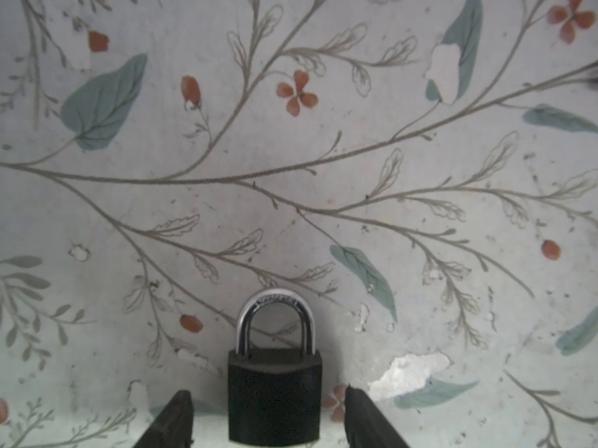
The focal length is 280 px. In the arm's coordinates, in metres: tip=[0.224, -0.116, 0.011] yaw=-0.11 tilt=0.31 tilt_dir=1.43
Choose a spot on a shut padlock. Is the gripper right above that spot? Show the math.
Shut padlock: pixel (273, 397)
Going straight down, the gripper lands at: (270, 407)
Offset right in the image ≈ 0.000 m
Offset up in the image ≈ 0.005 m
Image right, in the arm's axes = (cos(yaw), sin(yaw)) = (cos(-0.11), sin(-0.11)) = (0.994, -0.110)
Image up, in the arm's axes = (-sin(yaw), cos(yaw)) = (0.110, 0.994)
Move = offset right × image right + offset up × image up = 0.000 × (0.994, -0.110) + 0.005 × (0.110, 0.994) = (0.001, 0.005) m
Target = tip + move = (0.224, -0.116) + (0.001, 0.005) = (0.225, -0.111) m
Length of the move = √(0.001² + 0.005²) = 0.005 m
Lined up (within 0.02 m)? 0.005 < 0.02, so yes
